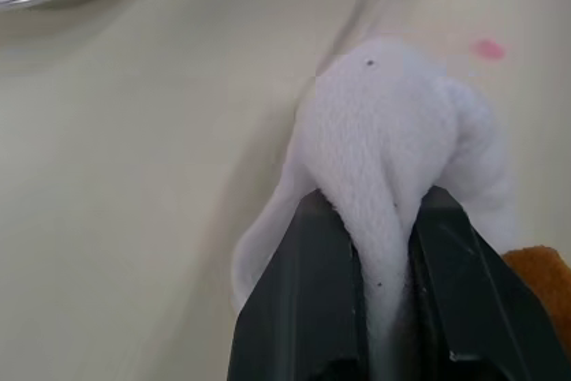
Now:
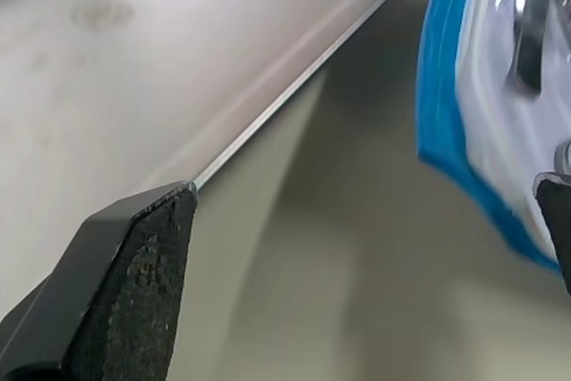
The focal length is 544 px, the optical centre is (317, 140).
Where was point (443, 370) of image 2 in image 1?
out of view
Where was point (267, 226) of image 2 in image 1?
out of view
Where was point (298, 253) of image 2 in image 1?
out of view
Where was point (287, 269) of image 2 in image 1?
out of view
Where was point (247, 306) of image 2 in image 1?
out of view
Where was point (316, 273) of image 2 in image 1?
out of view
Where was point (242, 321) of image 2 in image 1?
out of view
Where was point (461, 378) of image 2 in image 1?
out of view
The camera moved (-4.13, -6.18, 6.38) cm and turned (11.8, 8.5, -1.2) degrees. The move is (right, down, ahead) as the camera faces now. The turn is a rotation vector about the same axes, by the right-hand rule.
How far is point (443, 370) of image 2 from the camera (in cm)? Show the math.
In image 1: out of view, so can't triangulate
Estimated depth ≈ 11.6 cm
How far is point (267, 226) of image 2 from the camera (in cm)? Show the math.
In image 1: out of view, so can't triangulate
Estimated depth ≈ 14.6 cm
